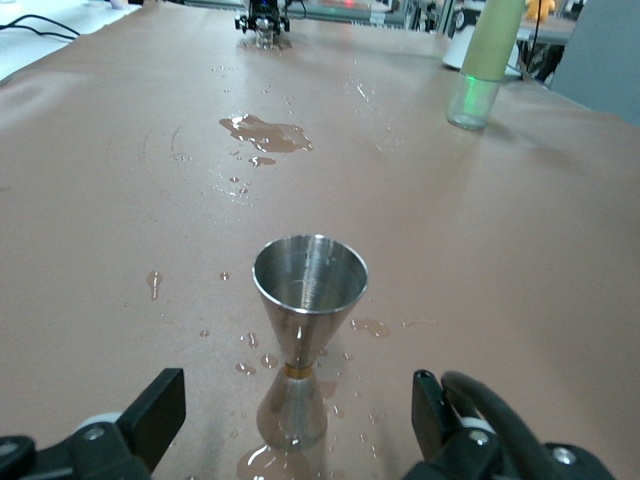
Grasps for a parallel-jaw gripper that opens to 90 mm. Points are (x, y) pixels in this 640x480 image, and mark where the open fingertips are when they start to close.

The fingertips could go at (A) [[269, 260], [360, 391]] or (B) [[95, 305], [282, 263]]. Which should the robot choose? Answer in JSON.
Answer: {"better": "A", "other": "slips"}

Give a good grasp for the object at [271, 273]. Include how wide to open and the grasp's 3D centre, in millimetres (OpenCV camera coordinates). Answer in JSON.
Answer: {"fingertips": [[228, 308], [382, 325]], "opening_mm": 70, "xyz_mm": [-8, 33, 175]}

